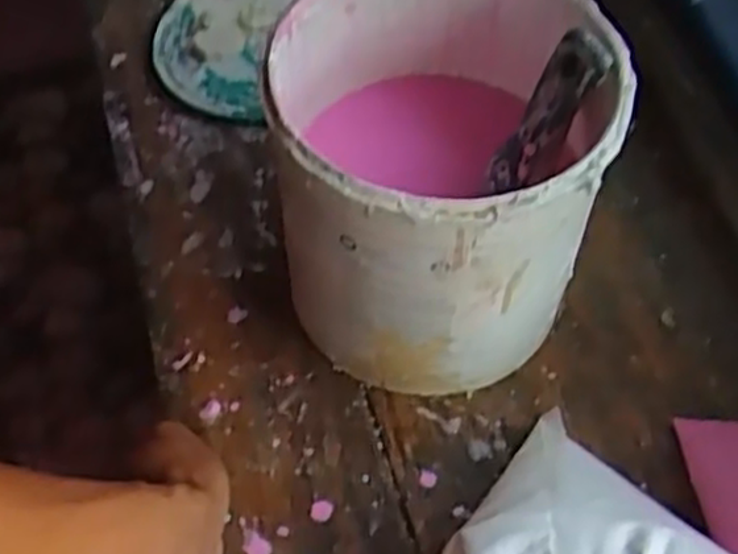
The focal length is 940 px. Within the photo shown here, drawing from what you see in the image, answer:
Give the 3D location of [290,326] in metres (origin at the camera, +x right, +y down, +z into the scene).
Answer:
(-0.049, 0.031, 0.594)

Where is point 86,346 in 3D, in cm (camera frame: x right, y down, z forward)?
(-47.0, 11.5, 156.7)

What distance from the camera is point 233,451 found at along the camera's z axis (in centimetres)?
55.3

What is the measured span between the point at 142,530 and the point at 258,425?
136 mm

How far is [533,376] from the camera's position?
0.58 metres

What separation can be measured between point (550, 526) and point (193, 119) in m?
0.41

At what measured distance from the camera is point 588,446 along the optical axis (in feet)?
1.77

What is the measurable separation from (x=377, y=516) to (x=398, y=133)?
0.784ft

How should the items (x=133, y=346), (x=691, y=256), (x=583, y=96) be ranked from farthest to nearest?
1. (x=133, y=346)
2. (x=691, y=256)
3. (x=583, y=96)

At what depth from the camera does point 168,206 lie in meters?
0.66

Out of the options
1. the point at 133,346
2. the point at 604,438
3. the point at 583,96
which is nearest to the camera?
the point at 583,96

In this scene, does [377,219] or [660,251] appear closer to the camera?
[377,219]

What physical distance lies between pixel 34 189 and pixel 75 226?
154 mm

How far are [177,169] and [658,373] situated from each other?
358 mm

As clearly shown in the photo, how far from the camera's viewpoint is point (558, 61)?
18.74 inches

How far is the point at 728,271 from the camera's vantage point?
0.62m

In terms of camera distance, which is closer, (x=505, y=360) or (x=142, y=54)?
(x=505, y=360)

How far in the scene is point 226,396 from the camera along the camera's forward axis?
0.57 metres

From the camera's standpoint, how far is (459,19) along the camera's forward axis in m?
0.54

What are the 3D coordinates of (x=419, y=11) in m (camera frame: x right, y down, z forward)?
(0.029, -0.153, 0.546)

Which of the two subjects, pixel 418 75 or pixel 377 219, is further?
pixel 418 75

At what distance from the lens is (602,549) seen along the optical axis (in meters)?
0.45

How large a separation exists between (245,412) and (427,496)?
12.1cm
